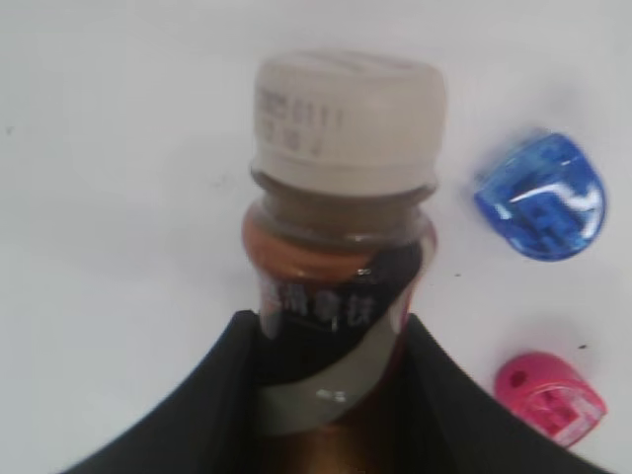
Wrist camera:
> Which object, the point at <116, 144> or the point at <596, 339>, has more distance to the camera?
the point at <596, 339>
> Depth reading at the point at <62, 422>?
8.5 in
> Taking depth into account, what's the distance between the point at <115, 63> and the point at <62, 422>?
6.2 in
> camera to the point at <24, 133> distance pls
6.8 in
